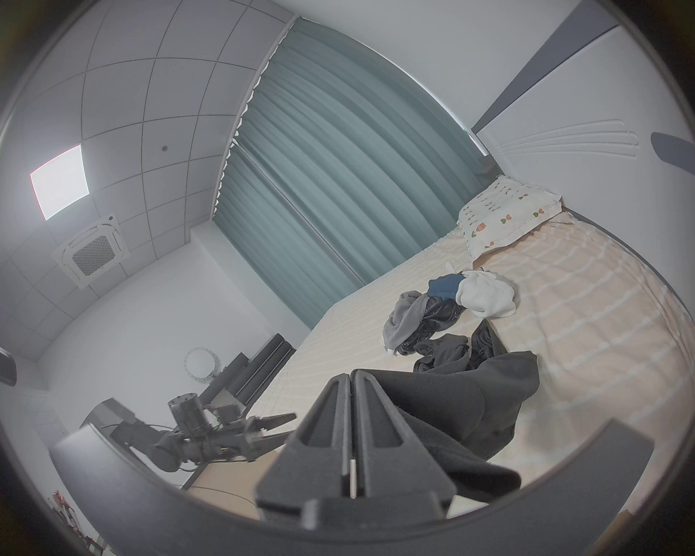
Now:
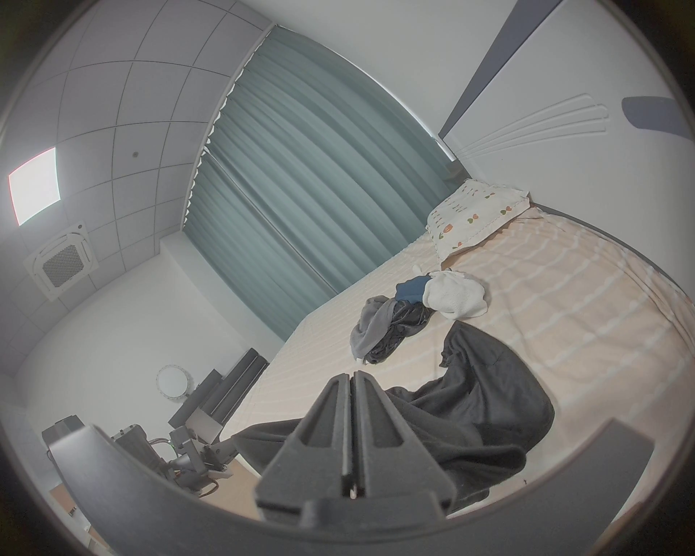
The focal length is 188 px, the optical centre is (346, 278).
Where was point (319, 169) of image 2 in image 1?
[349, 161]
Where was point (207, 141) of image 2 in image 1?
[236, 133]
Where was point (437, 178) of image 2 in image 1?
[469, 172]
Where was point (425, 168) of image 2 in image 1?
[457, 162]
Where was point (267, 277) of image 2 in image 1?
[295, 265]
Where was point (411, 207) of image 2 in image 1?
[441, 200]
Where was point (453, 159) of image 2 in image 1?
[486, 153]
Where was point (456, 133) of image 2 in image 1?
[491, 131]
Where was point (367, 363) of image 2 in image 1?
[398, 354]
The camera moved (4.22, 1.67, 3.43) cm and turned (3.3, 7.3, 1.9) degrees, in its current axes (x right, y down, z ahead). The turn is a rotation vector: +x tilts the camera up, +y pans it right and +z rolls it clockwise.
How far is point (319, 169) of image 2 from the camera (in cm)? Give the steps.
Match in image 1: (349, 161)
Lens distortion: too large to triangulate
Depth by eye: about 156.0 cm
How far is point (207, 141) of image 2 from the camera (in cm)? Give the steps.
Match in image 1: (236, 133)
Lens distortion: too large to triangulate
Depth by eye: about 169.4 cm
